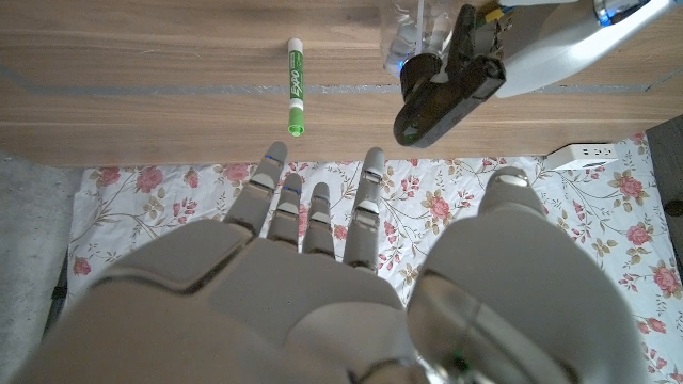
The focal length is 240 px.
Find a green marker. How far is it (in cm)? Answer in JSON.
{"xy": [295, 46], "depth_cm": 29.5}
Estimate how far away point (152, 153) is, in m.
0.52
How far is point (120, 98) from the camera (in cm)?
36.5
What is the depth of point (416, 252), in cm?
61.7
